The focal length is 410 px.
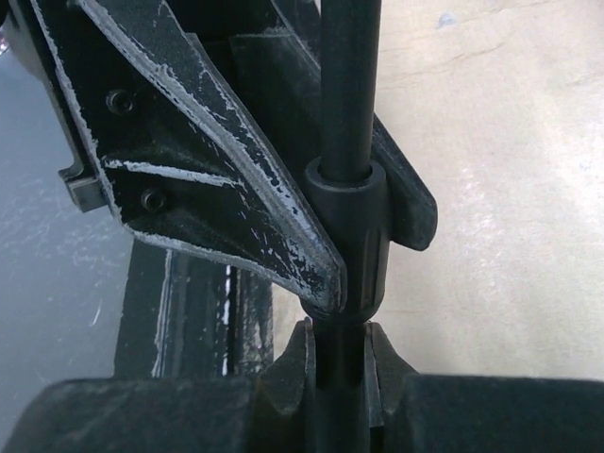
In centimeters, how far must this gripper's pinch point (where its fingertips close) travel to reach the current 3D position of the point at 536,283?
16.2

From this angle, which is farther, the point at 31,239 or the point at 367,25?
the point at 31,239

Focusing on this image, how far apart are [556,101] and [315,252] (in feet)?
0.93

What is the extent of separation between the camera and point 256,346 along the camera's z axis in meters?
0.32

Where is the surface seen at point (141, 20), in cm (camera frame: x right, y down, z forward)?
(-3.5, -4.5, 9.4)

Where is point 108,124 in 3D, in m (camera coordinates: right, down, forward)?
(-0.053, -0.028, 0.119)

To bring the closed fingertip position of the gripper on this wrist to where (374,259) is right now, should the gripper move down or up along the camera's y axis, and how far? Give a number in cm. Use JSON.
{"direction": "up", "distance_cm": 3.0}

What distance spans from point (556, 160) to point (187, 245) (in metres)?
0.26

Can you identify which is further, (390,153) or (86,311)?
(86,311)

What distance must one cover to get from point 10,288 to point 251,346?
315 millimetres

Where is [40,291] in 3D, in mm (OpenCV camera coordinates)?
(-267, 67, 448)

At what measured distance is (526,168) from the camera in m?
0.27

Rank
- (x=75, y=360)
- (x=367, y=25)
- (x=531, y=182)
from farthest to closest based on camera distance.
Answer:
(x=75, y=360) > (x=531, y=182) > (x=367, y=25)

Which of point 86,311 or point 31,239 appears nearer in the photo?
point 86,311

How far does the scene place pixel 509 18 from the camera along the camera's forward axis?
32.6 centimetres

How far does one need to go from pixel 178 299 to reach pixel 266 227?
11.30 inches

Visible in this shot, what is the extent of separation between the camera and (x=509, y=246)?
25.6cm

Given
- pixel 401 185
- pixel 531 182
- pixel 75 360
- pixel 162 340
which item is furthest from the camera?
pixel 75 360

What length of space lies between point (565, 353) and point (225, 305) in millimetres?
246

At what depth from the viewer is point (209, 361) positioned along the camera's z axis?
0.33 metres

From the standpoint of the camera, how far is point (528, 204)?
260 mm

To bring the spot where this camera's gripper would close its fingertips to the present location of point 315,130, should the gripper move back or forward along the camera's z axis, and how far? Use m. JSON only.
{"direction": "back", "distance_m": 0.031}

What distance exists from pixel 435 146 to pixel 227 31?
0.23m

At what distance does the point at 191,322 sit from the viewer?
0.35m

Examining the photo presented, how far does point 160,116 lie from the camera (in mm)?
117

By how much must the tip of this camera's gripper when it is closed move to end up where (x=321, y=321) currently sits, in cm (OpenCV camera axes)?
(-0.9, -1.3, -4.0)

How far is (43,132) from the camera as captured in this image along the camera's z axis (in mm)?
582
